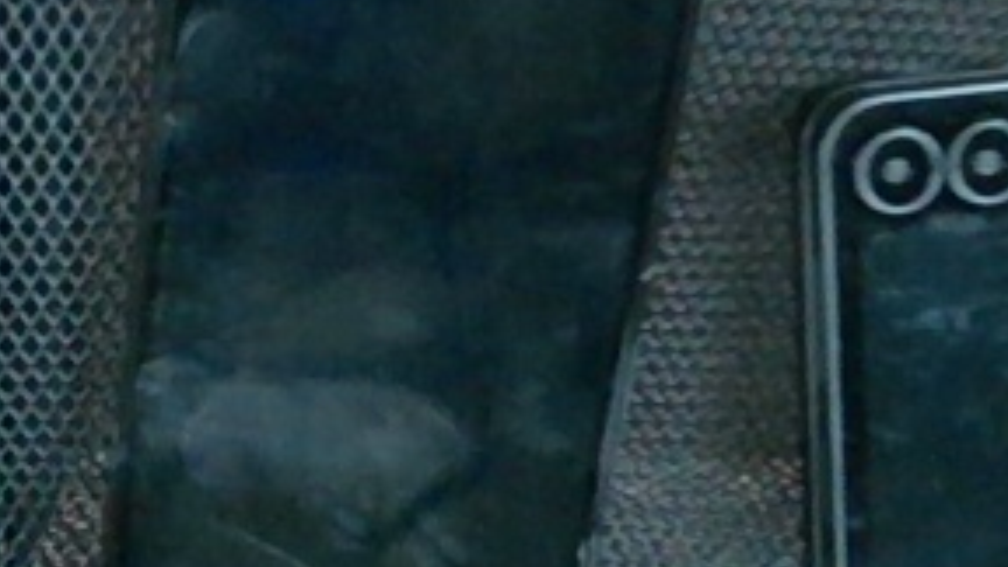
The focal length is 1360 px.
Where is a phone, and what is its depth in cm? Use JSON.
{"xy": [432, 40], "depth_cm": 18.1}
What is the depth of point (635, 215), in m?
0.188
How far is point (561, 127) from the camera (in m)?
0.185
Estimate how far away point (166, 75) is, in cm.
18.1
